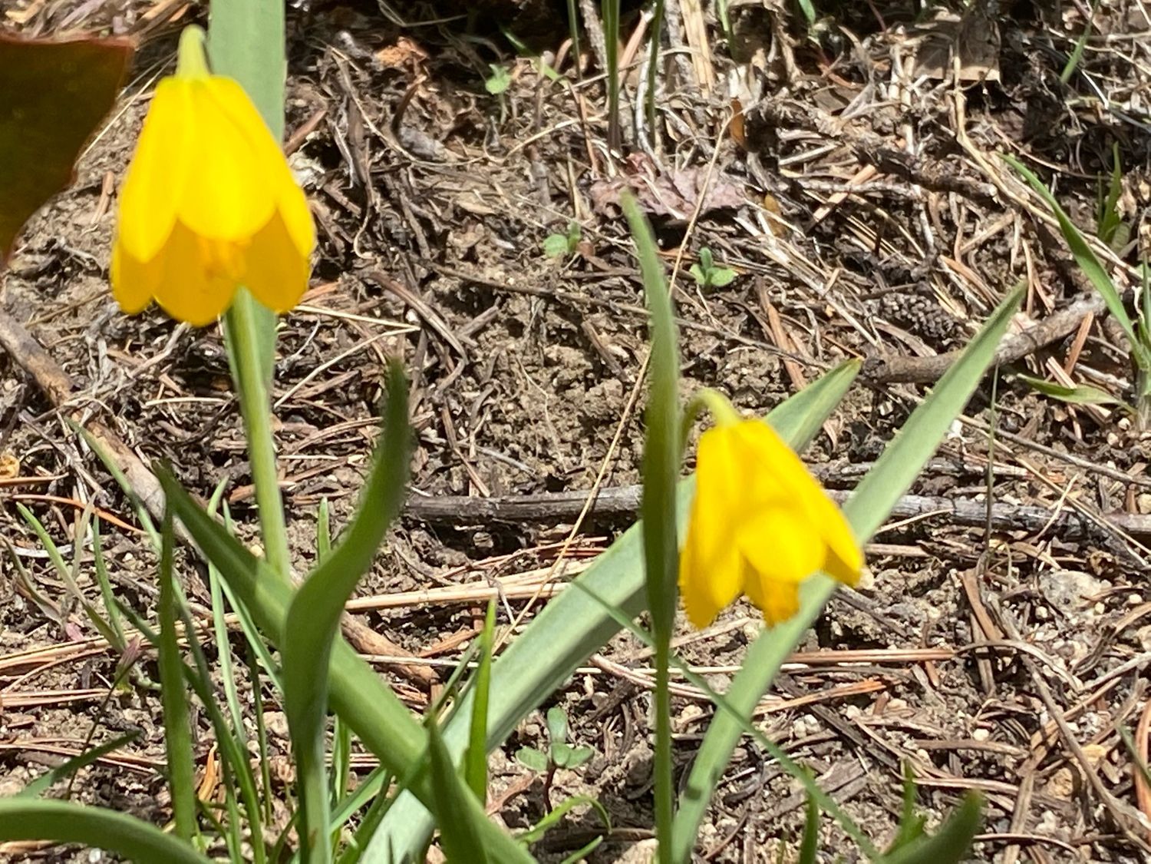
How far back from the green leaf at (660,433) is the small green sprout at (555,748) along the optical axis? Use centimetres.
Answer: About 7.4 centimetres
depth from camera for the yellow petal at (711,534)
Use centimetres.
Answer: About 14.1 centimetres
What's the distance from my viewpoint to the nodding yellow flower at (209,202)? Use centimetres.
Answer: About 14.5 centimetres
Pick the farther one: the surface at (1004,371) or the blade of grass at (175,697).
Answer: The surface at (1004,371)
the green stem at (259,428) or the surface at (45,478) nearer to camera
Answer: The green stem at (259,428)
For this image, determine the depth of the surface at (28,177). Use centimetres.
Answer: About 14.9 centimetres
